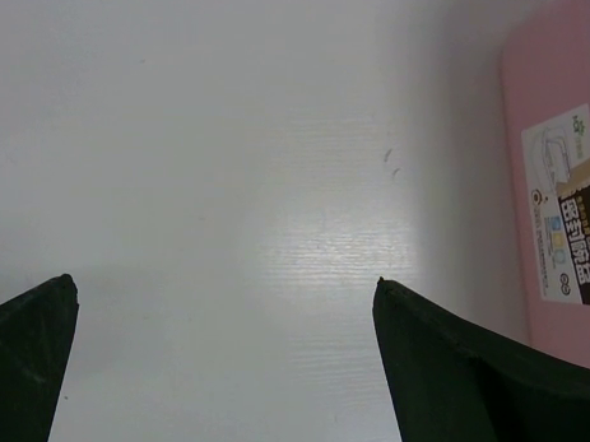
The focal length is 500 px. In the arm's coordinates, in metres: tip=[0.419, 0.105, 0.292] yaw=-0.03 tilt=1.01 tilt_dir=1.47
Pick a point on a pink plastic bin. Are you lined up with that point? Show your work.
Pink plastic bin: pixel (577, 63)
Where the gripper would land if lowered straight down: (203, 293)
Gap right in the image ≈ 0.272 m
Gap up in the image ≈ 0.166 m
Image right, in the arm's axes = (cos(yaw), sin(yaw)) = (cos(-0.03), sin(-0.03)) = (1.000, -0.030)
Image up, in the arm's axes = (-sin(yaw), cos(yaw)) = (0.030, 1.000)
Move = gap right × image right + gap up × image up = 0.272 × (1.000, -0.030) + 0.166 × (0.030, 1.000) = (0.277, 0.158) m
Target = tip + move = (0.419, 0.105) + (0.277, 0.158) = (0.696, 0.263) m
Length of the move = √(0.277² + 0.158²) = 0.319 m
Lined up (within 0.02 m)? 0.319 ≥ 0.02, so no
